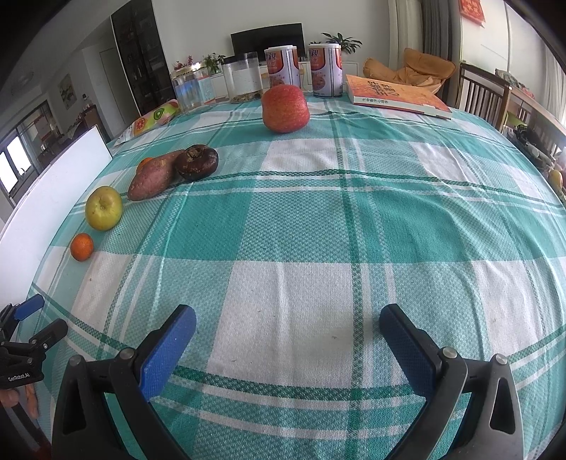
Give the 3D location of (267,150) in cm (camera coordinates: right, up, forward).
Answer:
(-2.2, 10.6, 23.2)

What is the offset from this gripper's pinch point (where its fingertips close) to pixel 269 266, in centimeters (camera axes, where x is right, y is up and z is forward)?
(-1.2, 2.2, 0.9)

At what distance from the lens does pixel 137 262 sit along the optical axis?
15.2 centimetres

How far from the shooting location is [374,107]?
309mm

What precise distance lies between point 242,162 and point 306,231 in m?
0.119

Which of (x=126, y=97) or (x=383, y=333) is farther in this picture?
(x=126, y=97)

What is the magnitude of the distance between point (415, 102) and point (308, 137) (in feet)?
0.816

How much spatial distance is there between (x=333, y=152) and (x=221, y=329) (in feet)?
0.644

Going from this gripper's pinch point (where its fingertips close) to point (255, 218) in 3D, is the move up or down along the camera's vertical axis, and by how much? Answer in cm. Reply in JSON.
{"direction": "up", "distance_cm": 5.6}

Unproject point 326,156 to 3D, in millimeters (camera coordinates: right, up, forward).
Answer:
(41, 90, 209)

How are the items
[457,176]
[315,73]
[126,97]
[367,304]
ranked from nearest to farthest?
[367,304], [457,176], [315,73], [126,97]

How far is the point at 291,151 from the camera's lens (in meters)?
0.224

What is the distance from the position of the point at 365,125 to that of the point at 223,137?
203 mm

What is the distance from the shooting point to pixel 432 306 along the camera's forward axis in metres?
0.105

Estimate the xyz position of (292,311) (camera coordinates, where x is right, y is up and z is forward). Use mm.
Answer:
(3, -38, 118)

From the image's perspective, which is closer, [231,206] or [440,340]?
[440,340]

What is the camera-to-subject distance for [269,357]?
0.335 ft

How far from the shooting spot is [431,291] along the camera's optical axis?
11.1 centimetres

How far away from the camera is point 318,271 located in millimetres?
132

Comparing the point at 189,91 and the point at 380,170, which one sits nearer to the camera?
the point at 380,170

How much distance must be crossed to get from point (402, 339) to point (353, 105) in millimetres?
374

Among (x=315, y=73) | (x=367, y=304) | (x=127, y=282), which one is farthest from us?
(x=315, y=73)

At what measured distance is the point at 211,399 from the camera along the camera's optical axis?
8.9 centimetres

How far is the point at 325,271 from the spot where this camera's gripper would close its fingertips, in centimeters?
3.0

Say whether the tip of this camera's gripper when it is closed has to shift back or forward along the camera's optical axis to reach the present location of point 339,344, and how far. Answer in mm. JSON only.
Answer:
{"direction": "back", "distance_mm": 27}

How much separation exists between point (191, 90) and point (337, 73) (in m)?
0.322

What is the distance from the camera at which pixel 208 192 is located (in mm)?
194
